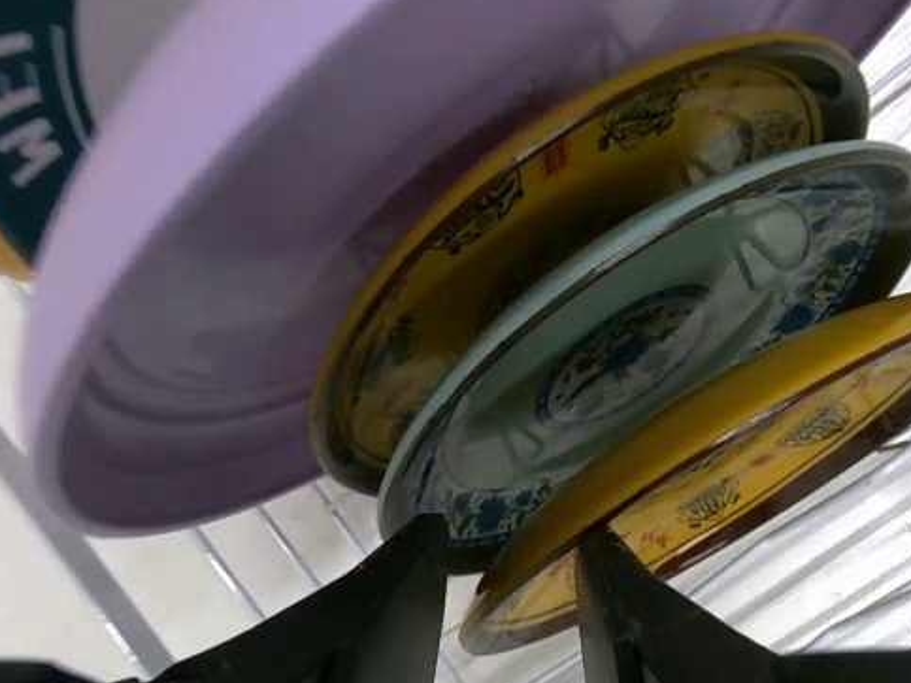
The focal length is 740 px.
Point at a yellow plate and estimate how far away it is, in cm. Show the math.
Position in the image: (706, 110)
Edge pixels: (311, 410), (821, 38)
Size in the image = sqrt((821 - 311)**2 + (410 - 38)**2) = 631 px
Actual size ~ 11.5 cm
Distance = focal length * actual size / size in the image = 740 * 11.5 / 631 = 13.5 cm
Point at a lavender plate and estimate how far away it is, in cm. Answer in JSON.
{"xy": [208, 148], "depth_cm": 6.2}
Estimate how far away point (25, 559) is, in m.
0.306
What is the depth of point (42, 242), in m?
0.145
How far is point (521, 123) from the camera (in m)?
0.121
